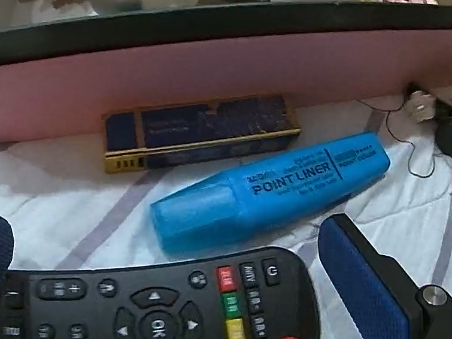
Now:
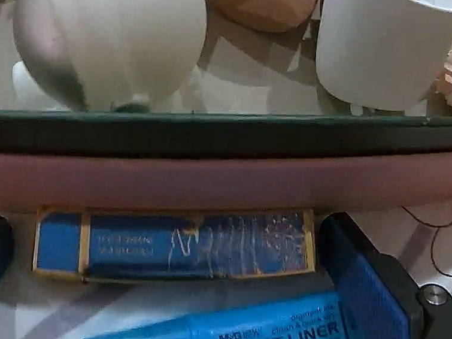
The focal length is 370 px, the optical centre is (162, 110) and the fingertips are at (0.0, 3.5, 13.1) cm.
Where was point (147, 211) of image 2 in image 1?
[178, 104]
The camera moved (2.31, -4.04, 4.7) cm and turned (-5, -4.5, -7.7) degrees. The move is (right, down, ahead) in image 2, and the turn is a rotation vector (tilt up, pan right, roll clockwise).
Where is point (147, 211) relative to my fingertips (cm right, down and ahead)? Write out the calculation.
Same point in image 1: (178, 104)
Lens distortion: small
Corrected for the turn = (178, 104) rotated by (5, 4.5, 7.7) degrees = (210, 76)
Shift in y = 76 − 211 = -135 px
Pixels from centre = 76 − 110 = -34 px
Depth = (focal length × move down − pixels from centre × move ahead) ÷ shift = (370 × (-4.04) − (-34) × 4.7) ÷ (-135) = (-1494.8 − (-159.8)) ÷ (-135) = -1335 ÷ (-135) = 9.9 cm
Right of the camera = (x − centre x) × depth ÷ focal length = (147 − 162) × 9.9 ÷ 370 = -0.4 cm
Down from the camera = (y − centre y) × depth ÷ focal length = (211 − 110) × 9.9 ÷ 370 = 2.7 cm
From the fingertips = (right, down, depth) − fingertips = (-0.4, 2.7, 9.9) − (0.0, 3.5, 13.1) = (-0.4, -0.8, -3.2) cm
Between the fingers? maybe
